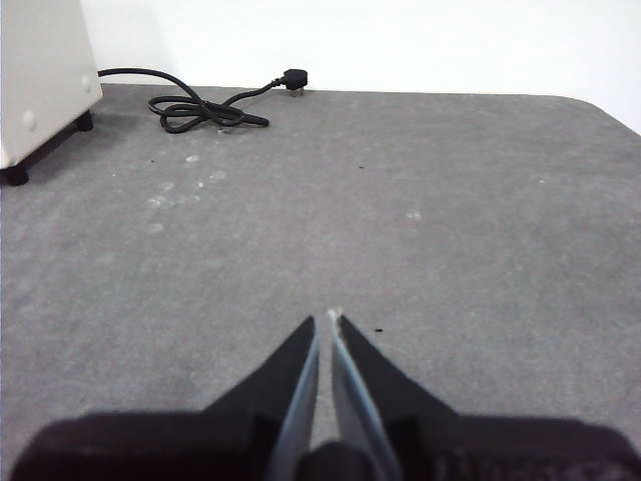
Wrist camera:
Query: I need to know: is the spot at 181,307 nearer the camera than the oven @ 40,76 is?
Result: yep
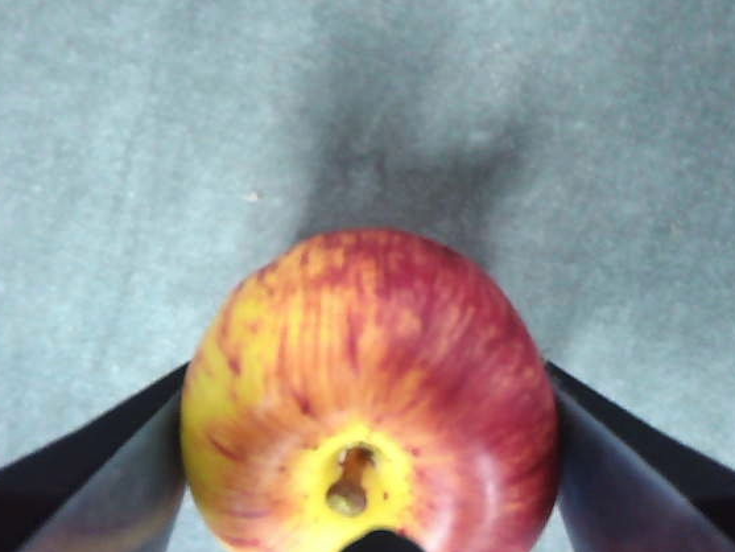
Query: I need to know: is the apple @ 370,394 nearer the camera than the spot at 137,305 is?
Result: yep
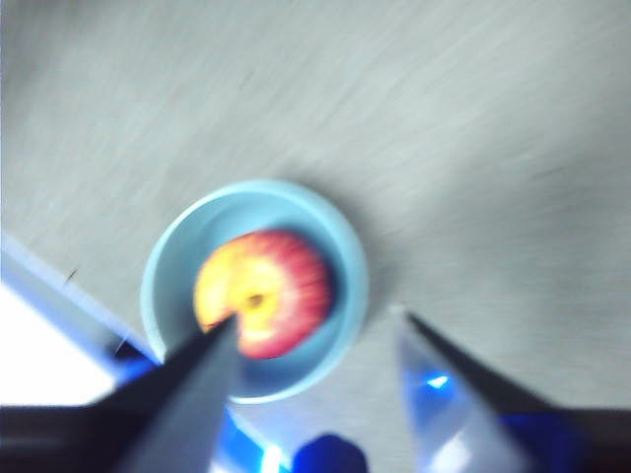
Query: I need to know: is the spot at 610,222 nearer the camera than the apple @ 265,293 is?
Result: nope
